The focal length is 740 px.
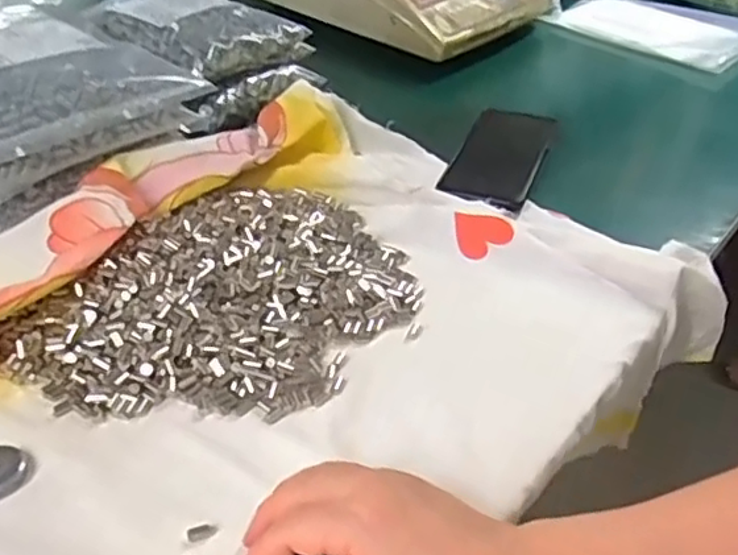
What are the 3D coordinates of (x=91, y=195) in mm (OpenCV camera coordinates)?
(-190, -56, 523)

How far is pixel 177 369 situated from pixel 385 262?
0.17 m

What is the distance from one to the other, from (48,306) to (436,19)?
21.62 inches

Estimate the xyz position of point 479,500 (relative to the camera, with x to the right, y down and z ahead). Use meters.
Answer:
(0.060, 0.121, 0.400)

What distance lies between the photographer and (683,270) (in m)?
0.53

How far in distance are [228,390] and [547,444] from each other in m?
0.19

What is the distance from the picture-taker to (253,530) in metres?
0.36

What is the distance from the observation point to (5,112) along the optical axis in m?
0.50

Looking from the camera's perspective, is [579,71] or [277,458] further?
[579,71]

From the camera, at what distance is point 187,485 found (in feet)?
1.30

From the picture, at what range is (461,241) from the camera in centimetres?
57.3

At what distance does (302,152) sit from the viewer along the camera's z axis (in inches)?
25.48

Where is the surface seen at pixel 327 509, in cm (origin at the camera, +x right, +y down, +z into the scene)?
(-1.8, 10.1, 32.7)

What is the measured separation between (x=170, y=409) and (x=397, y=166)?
340 millimetres

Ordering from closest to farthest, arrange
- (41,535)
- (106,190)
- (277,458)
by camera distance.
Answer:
(41,535) → (277,458) → (106,190)

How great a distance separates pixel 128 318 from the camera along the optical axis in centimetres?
47.6

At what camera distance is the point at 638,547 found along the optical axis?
1.002 ft

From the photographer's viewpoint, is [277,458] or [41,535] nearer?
[41,535]

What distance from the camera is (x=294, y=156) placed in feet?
2.12

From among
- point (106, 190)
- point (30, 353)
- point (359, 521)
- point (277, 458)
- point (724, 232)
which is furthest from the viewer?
point (724, 232)

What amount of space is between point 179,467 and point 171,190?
0.24 meters

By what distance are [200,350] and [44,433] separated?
0.10 m

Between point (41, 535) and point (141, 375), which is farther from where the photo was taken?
point (141, 375)
